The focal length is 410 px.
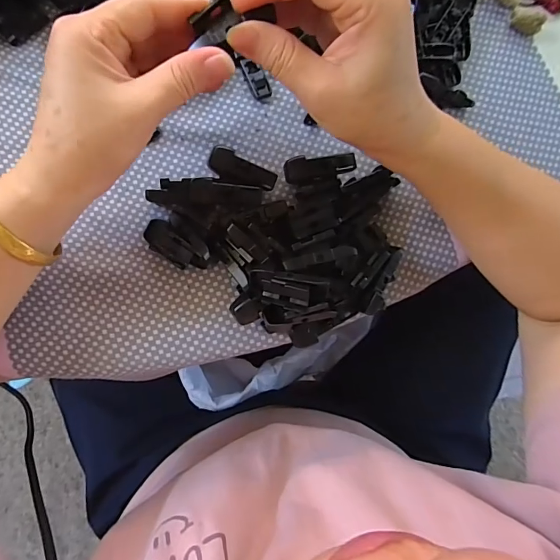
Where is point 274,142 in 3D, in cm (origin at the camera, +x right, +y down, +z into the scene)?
(-0.5, -9.9, 28.2)

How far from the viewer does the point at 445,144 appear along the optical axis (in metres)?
0.221

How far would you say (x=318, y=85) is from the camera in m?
0.187

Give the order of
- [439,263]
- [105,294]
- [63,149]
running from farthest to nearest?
[439,263]
[105,294]
[63,149]

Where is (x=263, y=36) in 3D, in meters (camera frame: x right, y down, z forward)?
(-0.008, -0.115, 0.180)

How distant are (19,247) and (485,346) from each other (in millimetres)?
487

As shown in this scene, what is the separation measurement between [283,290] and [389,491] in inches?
5.77

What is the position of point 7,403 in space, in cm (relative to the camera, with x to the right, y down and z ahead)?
(-68.4, 30.6, 97.2)

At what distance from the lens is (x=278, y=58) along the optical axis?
0.184m

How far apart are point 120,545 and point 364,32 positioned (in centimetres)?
32.0

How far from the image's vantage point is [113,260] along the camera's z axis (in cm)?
26.1

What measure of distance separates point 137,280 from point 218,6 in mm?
170

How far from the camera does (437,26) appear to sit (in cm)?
29.0

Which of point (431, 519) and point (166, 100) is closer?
point (166, 100)

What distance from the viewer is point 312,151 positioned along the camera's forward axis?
28.8 cm

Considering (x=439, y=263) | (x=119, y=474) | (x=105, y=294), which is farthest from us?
(x=119, y=474)

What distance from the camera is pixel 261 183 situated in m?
0.267

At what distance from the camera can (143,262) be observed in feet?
0.871

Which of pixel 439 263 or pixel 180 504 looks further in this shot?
pixel 439 263

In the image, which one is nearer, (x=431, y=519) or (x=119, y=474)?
(x=431, y=519)

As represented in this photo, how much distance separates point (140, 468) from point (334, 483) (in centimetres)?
27.0

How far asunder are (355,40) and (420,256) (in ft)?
0.539

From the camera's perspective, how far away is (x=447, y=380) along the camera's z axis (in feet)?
1.795
